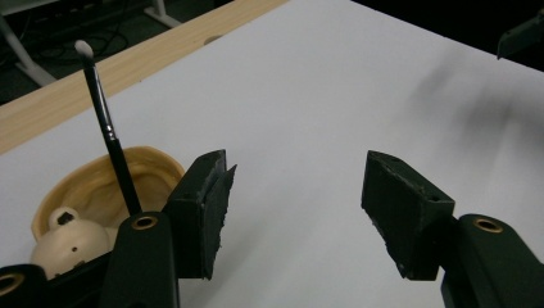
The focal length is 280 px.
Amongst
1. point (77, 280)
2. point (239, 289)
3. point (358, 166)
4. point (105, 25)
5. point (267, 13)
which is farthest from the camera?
point (105, 25)

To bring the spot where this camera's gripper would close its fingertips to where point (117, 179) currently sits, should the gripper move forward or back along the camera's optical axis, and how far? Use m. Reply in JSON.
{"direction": "forward", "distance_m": 0.063}

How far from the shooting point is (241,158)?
0.888 ft

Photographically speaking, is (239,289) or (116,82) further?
(116,82)

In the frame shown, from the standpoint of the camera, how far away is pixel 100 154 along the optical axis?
10.26 inches

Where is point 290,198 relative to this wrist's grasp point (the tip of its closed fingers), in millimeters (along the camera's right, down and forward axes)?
(7, 33, 135)

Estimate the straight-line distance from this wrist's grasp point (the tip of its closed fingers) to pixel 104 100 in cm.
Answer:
11.5

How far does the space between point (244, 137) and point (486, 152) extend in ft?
0.872

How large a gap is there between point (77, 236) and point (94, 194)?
2.66 inches

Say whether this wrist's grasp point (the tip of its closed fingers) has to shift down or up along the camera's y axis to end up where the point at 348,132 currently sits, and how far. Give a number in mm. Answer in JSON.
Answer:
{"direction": "up", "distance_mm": 29}

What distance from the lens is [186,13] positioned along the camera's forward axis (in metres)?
1.842

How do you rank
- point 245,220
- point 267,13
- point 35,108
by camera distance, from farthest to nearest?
point 267,13 > point 35,108 > point 245,220

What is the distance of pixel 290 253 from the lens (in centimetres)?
21.7

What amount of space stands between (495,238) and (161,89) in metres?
0.331

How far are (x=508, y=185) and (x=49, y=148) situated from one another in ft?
1.476

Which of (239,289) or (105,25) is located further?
(105,25)

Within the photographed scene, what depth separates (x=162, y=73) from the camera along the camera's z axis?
0.342 metres

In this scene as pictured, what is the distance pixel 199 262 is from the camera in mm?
73

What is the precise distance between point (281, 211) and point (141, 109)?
0.618ft

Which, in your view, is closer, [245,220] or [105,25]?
[245,220]

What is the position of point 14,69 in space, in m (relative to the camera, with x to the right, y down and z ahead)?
(-1.253, -0.409, 1.351)

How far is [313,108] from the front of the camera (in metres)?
0.324

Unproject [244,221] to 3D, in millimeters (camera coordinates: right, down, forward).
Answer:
(-22, 56, 230)

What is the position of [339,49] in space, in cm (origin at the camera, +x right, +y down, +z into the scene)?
(10.1, -15.4, 40.9)

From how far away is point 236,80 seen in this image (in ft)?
1.134

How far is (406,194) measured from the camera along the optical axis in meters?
0.077
